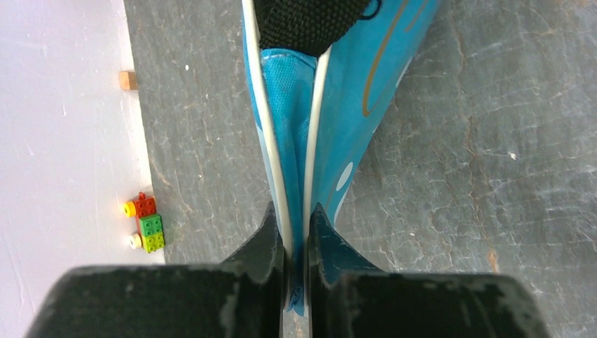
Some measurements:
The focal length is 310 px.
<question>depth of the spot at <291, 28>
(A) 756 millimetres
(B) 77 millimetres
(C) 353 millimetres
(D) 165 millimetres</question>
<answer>(B)</answer>
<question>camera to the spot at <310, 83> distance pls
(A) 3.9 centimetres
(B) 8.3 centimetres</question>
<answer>(B)</answer>
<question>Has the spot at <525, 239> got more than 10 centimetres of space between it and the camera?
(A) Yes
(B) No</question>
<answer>(A)</answer>
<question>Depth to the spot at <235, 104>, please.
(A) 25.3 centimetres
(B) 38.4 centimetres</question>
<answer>(B)</answer>
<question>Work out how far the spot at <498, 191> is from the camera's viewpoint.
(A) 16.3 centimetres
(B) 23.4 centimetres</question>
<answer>(B)</answer>
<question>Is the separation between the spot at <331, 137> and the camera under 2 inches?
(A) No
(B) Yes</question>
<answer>(A)</answer>
